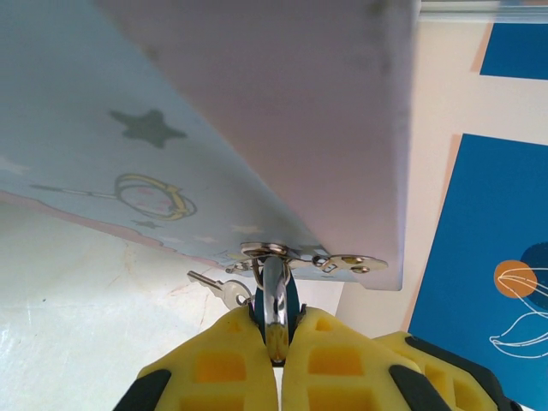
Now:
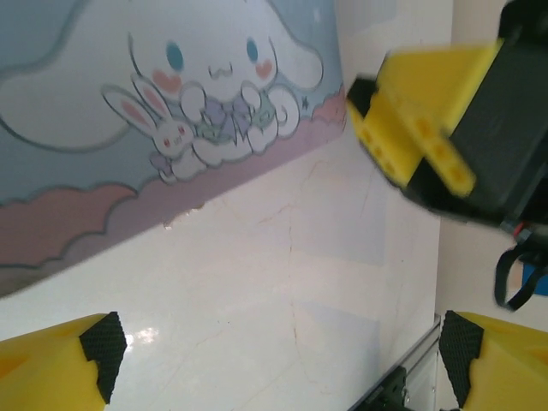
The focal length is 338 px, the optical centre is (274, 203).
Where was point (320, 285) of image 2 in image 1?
hidden
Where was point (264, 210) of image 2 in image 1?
[178, 277]
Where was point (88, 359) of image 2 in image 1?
on the gripper
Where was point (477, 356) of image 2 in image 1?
on the gripper
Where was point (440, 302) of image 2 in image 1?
hidden
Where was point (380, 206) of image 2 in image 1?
hidden
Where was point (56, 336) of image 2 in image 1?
on the gripper
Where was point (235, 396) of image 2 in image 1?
out of view
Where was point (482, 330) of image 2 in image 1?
on the gripper
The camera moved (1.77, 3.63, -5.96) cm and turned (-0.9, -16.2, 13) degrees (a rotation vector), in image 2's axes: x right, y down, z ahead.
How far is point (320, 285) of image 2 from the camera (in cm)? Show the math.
In image 1: hidden, so can't triangulate
Estimated depth ≈ 31.1 cm
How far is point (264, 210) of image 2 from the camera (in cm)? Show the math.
In image 1: (178, 277)
Lens distortion: small
Corrected for the turn = (178, 277) rotated by (0.9, 16.2, -13) degrees = (293, 278)
Shift in y = 278 − 210 = 68 px
Pixels from centre = 278 − 203 = 75 px
Depth = (focal length × move down − pixels from centre × move ahead) ÷ shift = (338 × 3.63 − 75 × (-5.96)) ÷ 68 = (1226.94 − (-447)) ÷ 68 = 1673.94 ÷ 68 = 24.6 cm
